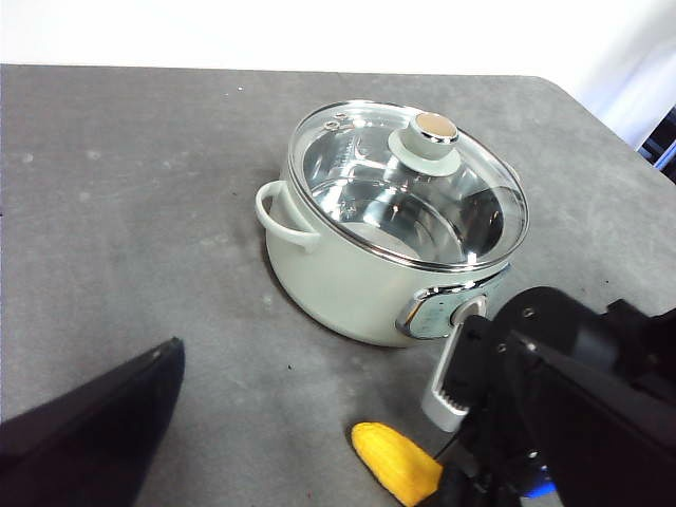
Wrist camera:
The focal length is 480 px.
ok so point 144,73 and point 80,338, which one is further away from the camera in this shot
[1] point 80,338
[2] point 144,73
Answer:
[2]
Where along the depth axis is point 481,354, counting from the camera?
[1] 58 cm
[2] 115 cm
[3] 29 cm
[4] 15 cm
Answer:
[3]
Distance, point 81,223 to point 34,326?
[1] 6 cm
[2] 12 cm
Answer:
[2]
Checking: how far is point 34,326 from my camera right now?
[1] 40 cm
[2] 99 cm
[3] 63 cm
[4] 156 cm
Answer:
[1]
